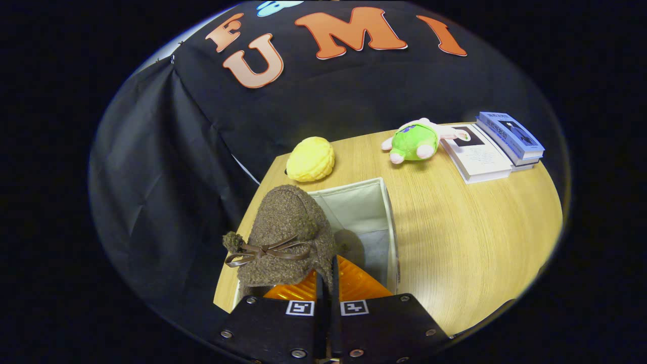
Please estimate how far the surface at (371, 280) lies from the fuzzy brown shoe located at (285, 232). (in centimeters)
Roughly 8.0 cm.
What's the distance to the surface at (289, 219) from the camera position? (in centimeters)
Roughly 14.0 cm.
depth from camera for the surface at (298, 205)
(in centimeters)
Roughly 15.1 cm.
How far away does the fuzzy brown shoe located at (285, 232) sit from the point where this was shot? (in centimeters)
Roughly 13.0 cm.
